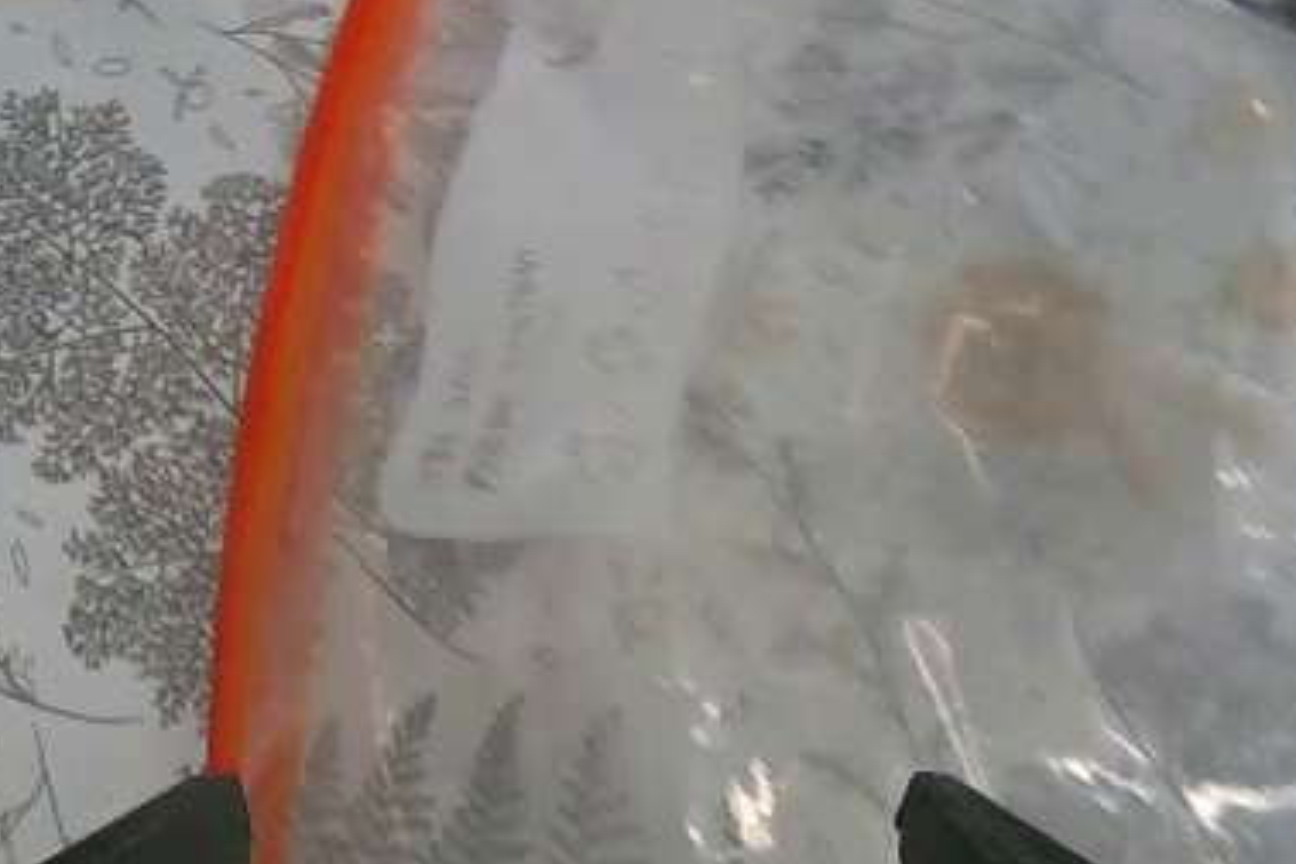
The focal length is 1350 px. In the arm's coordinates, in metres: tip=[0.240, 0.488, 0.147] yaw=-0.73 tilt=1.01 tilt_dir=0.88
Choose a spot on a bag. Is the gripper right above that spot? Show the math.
Bag: at (834, 361)
Spot straight below the gripper: (611, 814)
Gap right in the image ≈ 0.045 m
Gap up in the image ≈ 0.092 m
Image right, in the arm's axes = (cos(yaw), sin(yaw)) = (cos(-0.73), sin(-0.73)) = (0.745, -0.667)
Image up, in the arm's axes = (-sin(yaw), cos(yaw)) = (0.667, 0.745)
Move = gap right × image right + gap up × image up = 0.045 × (0.745, -0.667) + 0.092 × (0.667, 0.745) = (0.095, 0.039) m
Goal = tip + move = (0.240, 0.488) + (0.095, 0.039) = (0.335, 0.527) m
Distance to move = √(0.095² + 0.039²) = 0.103 m
Lined up (within 0.02 m)? 0.103 ≥ 0.02, so no
